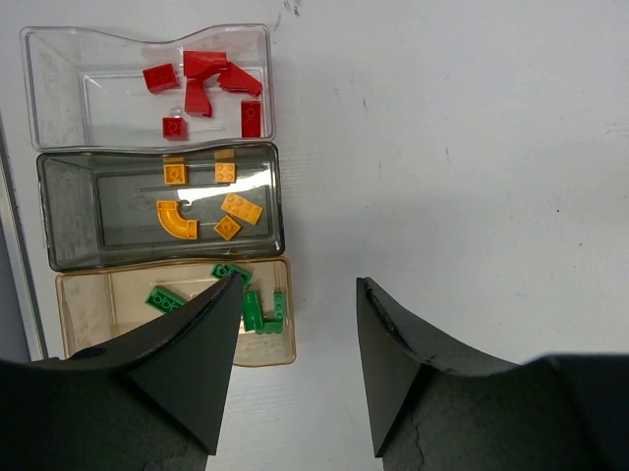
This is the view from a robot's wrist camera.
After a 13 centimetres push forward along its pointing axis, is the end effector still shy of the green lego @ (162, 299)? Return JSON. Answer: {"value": false}
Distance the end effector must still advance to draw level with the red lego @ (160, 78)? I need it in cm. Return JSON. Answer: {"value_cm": 21.2}
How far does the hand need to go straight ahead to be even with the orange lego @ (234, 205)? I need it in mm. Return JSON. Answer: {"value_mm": 145}
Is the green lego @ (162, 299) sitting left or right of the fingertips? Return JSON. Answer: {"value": "left"}
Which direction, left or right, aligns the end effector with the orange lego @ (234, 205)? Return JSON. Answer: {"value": "left"}
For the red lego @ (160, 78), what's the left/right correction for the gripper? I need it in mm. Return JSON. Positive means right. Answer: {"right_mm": -120}
